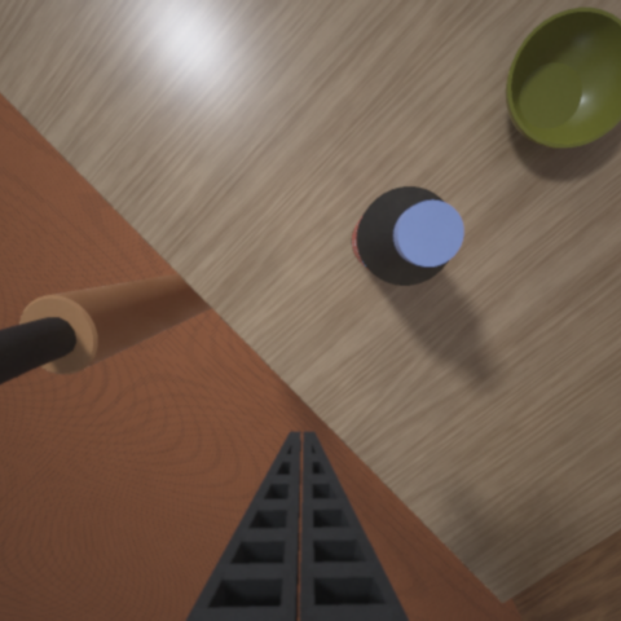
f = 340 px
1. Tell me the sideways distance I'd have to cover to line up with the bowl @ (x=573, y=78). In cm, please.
24.3 to the right
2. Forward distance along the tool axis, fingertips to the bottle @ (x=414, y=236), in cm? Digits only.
7.2
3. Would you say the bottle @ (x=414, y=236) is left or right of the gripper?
right
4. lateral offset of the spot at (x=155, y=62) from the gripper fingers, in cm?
14.5 to the left
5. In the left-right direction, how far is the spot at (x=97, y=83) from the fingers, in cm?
20.6 to the left
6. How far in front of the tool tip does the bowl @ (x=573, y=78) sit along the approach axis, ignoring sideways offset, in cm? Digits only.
28.4
